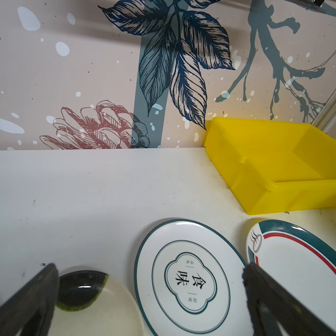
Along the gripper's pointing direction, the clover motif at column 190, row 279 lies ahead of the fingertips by 119 mm.
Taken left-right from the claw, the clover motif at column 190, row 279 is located 64 mm right.
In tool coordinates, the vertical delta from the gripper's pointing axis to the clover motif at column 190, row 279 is 186 mm down.
